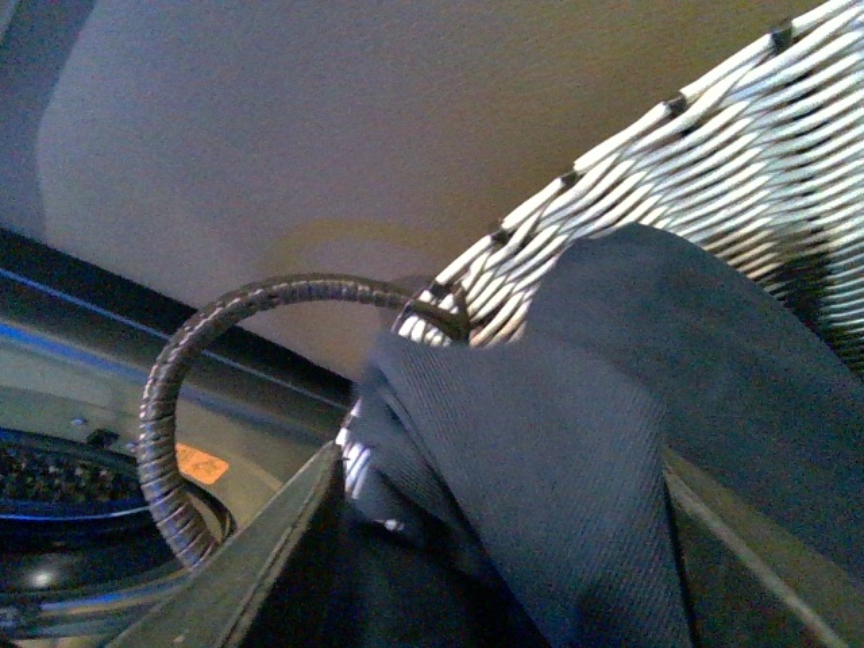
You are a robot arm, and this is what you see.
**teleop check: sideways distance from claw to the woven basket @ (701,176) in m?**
right by 0.099

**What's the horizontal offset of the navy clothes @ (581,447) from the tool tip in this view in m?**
right by 0.019

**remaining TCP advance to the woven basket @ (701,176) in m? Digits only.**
0.141

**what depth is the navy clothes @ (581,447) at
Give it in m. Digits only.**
0.095

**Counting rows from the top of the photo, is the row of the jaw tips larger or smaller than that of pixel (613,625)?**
smaller

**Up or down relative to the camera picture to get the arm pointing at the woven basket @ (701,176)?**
up

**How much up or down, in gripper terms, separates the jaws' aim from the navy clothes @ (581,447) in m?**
up by 0.004

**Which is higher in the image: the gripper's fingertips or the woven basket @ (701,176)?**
the woven basket @ (701,176)

